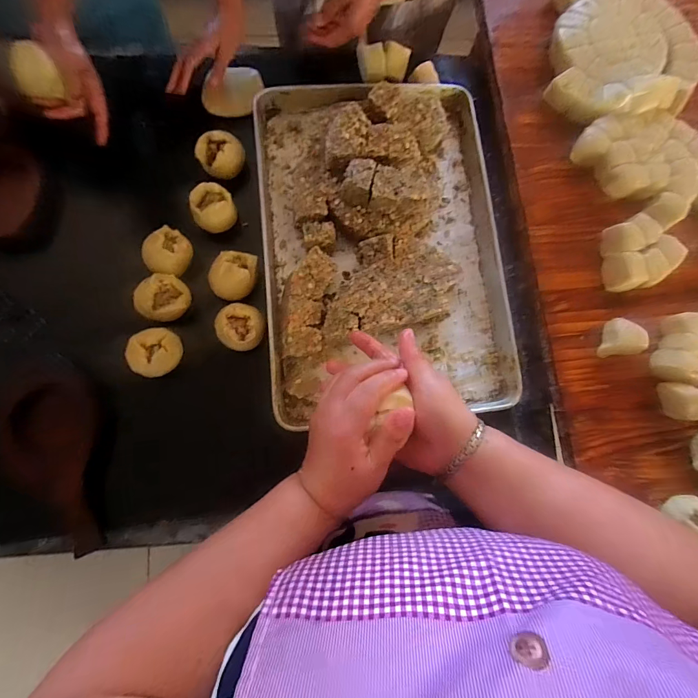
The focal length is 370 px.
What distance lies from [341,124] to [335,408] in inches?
19.60

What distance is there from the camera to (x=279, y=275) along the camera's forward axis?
64.5cm

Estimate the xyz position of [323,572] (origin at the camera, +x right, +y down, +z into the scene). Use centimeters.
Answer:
(-1.6, 14.0, 23.2)

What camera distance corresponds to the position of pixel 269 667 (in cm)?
18.1

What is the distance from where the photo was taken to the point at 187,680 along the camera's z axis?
24.9 centimetres

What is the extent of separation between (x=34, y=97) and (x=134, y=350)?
0.419 m

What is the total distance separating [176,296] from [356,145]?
377 mm

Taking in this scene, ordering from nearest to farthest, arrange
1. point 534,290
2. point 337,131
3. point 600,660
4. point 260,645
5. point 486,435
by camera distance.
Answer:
1. point 600,660
2. point 260,645
3. point 486,435
4. point 337,131
5. point 534,290

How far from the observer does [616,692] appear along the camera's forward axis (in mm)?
153

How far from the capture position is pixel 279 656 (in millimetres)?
185

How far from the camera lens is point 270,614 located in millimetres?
208

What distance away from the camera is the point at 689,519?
1.798 ft

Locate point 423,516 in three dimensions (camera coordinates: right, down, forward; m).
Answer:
(0.074, 0.169, 0.372)

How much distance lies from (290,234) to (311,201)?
0.235 ft

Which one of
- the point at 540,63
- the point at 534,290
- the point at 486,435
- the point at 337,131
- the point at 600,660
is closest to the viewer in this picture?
the point at 600,660

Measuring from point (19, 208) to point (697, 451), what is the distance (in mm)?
1178

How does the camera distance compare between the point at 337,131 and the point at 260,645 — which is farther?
the point at 337,131

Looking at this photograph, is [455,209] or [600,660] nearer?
[600,660]

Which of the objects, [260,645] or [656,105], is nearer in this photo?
[260,645]

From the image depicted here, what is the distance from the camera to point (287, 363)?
62.3cm

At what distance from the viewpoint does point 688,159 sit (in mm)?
682

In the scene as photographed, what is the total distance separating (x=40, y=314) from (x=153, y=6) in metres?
0.660

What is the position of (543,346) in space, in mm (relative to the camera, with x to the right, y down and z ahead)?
(344, -5, 655)
